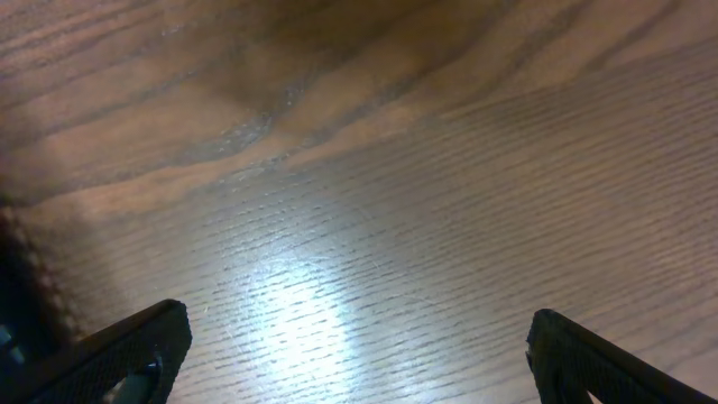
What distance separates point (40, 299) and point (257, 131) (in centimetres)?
14.3

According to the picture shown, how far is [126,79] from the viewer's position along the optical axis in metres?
0.16

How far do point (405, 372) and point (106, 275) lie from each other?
0.16 metres

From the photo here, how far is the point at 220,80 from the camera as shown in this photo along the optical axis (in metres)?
0.16

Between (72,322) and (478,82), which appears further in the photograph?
(72,322)

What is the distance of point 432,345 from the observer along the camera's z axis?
0.630 ft

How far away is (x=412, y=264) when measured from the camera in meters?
0.18

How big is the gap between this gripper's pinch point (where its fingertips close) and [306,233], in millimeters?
88

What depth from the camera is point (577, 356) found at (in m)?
0.08

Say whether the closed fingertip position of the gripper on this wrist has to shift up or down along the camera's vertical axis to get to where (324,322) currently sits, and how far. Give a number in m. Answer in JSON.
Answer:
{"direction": "down", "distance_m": 0.028}

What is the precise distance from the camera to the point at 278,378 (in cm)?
19.6

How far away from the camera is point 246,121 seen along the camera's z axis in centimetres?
16.5

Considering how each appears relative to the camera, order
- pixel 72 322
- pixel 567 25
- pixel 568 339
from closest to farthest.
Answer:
1. pixel 568 339
2. pixel 567 25
3. pixel 72 322

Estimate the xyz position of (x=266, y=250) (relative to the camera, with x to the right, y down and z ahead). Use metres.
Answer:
(-0.044, 0.025, 0.179)

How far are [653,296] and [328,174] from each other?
0.18 m

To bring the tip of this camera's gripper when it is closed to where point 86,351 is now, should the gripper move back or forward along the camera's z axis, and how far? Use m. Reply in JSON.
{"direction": "back", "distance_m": 0.026}

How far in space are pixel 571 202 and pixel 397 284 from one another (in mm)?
93

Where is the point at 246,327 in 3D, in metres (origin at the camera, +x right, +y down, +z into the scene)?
(-0.057, 0.066, 0.188)

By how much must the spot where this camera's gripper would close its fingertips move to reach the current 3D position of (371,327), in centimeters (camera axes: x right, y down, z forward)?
(0.9, 3.1, 9.4)

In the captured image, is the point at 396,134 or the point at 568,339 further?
the point at 396,134

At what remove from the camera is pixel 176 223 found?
0.577ft

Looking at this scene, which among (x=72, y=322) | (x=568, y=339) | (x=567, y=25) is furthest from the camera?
(x=72, y=322)

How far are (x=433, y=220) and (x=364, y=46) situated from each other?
8.6 cm

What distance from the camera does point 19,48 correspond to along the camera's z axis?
6.18 inches

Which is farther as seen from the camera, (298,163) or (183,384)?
(183,384)

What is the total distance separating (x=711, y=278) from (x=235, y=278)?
242 mm

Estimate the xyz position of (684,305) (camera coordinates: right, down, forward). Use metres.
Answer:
(0.171, 0.055, 0.188)
